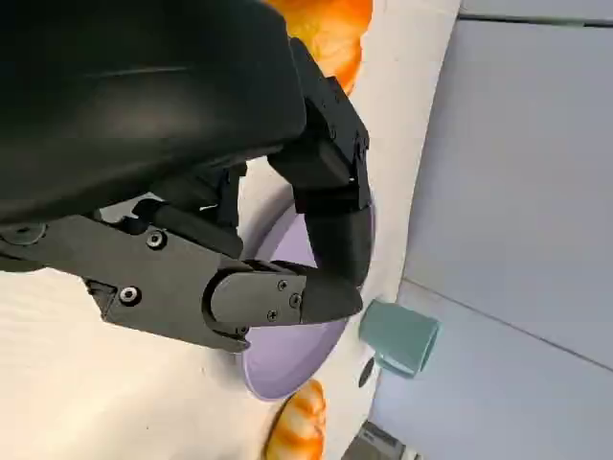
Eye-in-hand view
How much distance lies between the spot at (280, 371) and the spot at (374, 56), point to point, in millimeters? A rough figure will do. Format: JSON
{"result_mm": 289}
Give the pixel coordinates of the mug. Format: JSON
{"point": [397, 334]}
